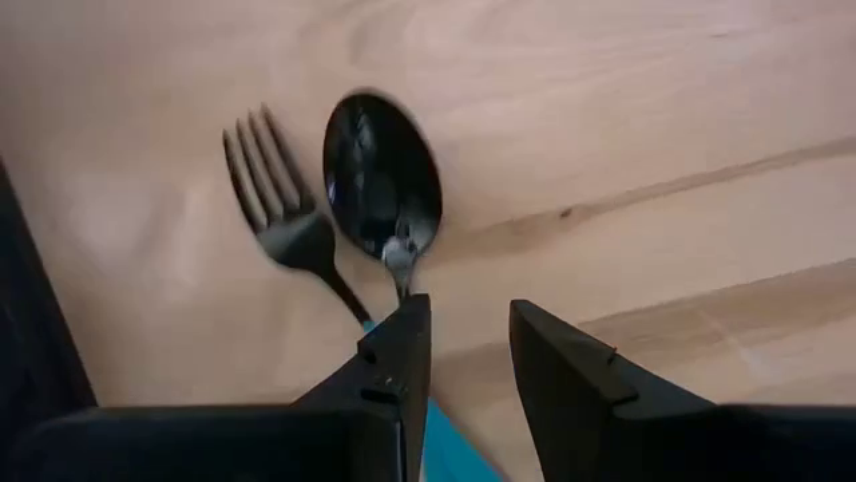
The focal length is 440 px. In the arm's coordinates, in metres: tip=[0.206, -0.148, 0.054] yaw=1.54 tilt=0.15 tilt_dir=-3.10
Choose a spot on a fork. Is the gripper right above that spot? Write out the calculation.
Fork: pixel (280, 213)
Spot straight below the gripper: (460, 264)
Gap right in the image ≈ -0.062 m
Gap up in the image ≈ 0.022 m
Image right, in the arm's axes = (cos(yaw), sin(yaw)) = (cos(1.54), sin(1.54)) = (0.031, 1.000)
Image up, in the arm's axes = (-sin(yaw), cos(yaw)) = (-1.000, 0.031)
Move = gap right × image right + gap up × image up = -0.062 × (0.031, 1.000) + 0.022 × (-1.000, 0.031) = (-0.024, -0.061) m
Goal = tip + move = (0.206, -0.148) + (-0.024, -0.061) = (0.182, -0.209) m
Length of the move = √((-0.024)² + (-0.061)²) = 0.066 m
Lined up (within 0.02 m)? 0.066 ≥ 0.02, so no
